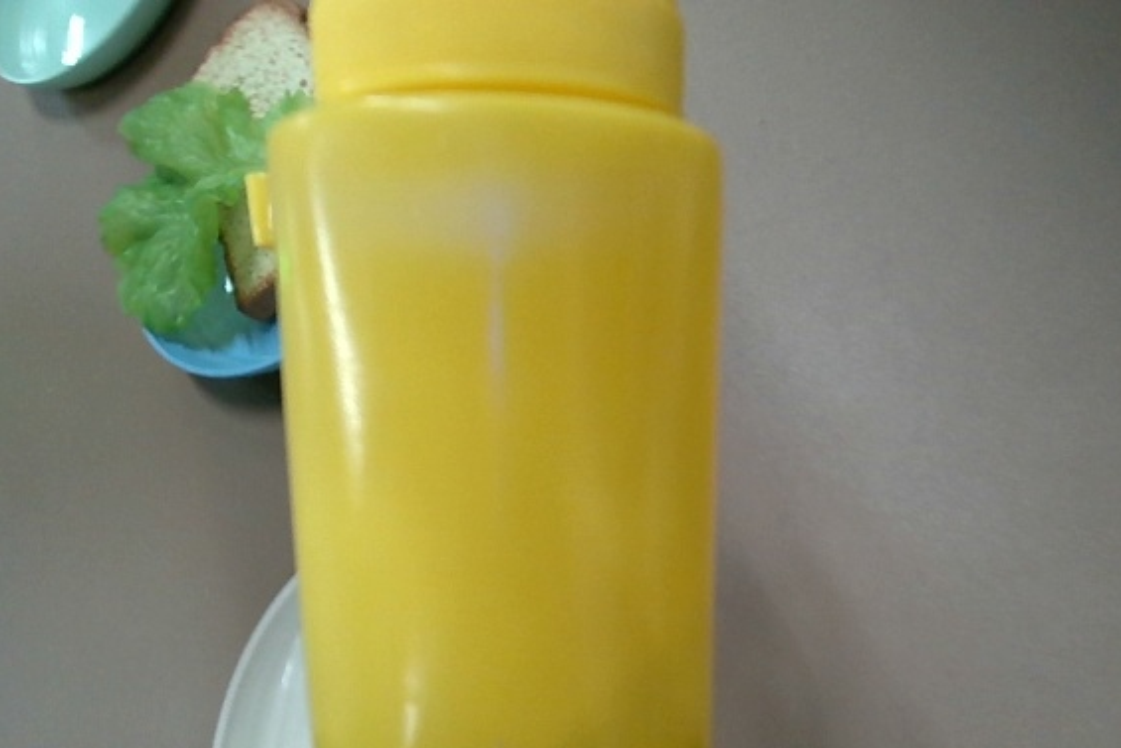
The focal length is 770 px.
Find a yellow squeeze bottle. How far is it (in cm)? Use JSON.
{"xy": [498, 498], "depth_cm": 7.5}
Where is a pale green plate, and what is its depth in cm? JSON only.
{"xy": [52, 34], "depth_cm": 54.3}
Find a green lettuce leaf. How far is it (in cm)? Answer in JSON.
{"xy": [173, 217], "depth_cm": 38.5}
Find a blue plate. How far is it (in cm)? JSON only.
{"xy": [215, 354], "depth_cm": 39.0}
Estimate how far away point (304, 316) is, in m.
0.078
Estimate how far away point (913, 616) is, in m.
0.239
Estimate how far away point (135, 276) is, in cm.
38.9
